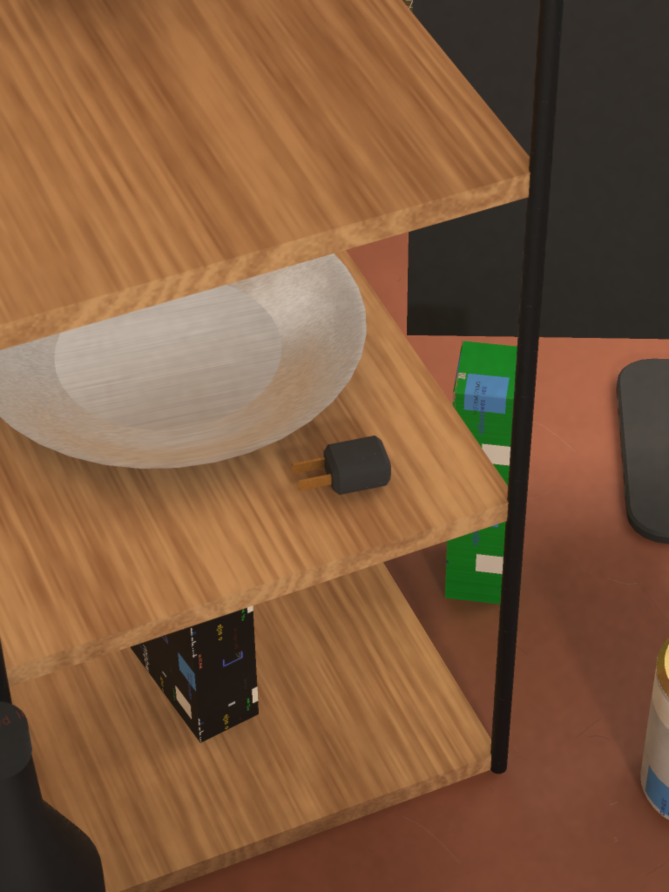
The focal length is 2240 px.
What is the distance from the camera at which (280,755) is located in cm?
131.7

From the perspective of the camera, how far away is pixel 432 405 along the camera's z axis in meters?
1.214

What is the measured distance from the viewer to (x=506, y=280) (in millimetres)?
1401

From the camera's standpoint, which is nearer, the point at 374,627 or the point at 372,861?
the point at 372,861

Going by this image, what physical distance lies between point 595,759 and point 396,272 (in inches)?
18.04

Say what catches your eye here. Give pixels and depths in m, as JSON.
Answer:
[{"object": "plate", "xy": [192, 371], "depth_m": 1.229}]

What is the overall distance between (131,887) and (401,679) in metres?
0.214

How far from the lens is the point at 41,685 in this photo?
1356 mm

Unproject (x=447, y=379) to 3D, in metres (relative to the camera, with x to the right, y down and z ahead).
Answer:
(0.079, -0.047, 1.563)

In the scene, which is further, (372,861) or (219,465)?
(372,861)

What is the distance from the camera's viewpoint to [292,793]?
1.297 m

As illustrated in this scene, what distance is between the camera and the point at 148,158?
3.343 ft

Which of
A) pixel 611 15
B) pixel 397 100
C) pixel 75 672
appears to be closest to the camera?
pixel 397 100

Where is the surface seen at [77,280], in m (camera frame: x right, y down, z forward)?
(-0.111, -0.071, 0.960)

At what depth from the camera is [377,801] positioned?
1.298 metres

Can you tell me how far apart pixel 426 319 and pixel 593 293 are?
0.107 meters

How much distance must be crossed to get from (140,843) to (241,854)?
5.8 centimetres

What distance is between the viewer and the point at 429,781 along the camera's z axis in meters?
1.306
